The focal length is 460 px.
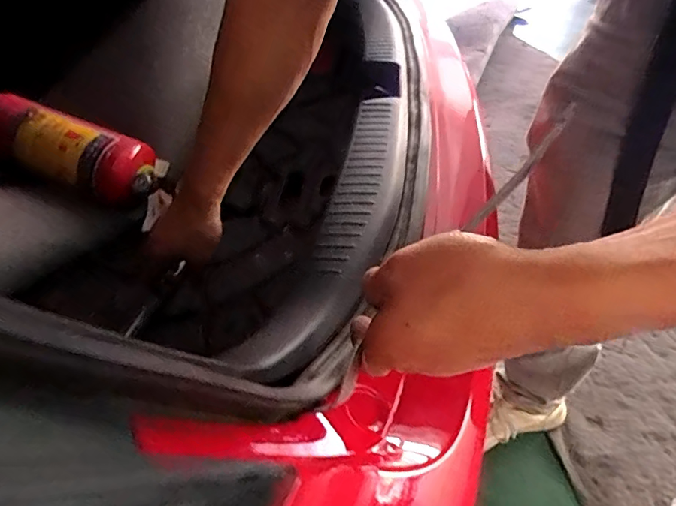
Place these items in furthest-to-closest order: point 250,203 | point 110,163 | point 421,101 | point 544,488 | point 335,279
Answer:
point 544,488 → point 250,203 → point 110,163 → point 421,101 → point 335,279

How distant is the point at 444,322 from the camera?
21.7 centimetres

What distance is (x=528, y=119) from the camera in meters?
1.769

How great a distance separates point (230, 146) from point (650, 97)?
0.420 metres

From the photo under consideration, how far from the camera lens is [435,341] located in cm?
22.2

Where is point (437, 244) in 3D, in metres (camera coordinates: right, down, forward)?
(0.048, -0.004, 0.226)

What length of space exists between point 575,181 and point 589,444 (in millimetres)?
577

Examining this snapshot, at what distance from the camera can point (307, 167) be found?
0.796 m

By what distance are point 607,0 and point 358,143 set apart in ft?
0.956

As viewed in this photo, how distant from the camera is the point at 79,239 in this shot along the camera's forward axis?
0.674 meters

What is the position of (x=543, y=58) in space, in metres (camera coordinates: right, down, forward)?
(0.953, -0.908, 2.138)

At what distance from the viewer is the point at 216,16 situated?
885 millimetres

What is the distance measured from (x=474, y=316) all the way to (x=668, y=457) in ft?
2.903

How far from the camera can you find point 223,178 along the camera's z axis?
470mm

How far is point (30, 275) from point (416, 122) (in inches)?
22.30

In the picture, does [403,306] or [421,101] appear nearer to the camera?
[403,306]

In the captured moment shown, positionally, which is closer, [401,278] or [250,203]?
[401,278]

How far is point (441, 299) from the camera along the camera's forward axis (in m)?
0.216

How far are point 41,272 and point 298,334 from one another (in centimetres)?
50.0

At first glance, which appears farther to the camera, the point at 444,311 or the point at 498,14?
the point at 498,14

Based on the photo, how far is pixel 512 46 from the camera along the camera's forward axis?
2060 mm

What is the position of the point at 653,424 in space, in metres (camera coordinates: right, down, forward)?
(0.578, 0.314, 0.891)

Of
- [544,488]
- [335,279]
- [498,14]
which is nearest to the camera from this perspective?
[335,279]
